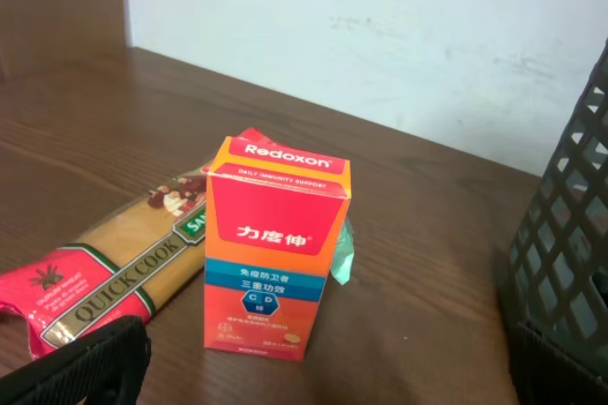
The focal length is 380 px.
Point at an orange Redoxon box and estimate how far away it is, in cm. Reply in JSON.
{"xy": [278, 186], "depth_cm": 17.5}
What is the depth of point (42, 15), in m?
0.508
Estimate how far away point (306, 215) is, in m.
0.184
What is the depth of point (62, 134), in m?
0.420
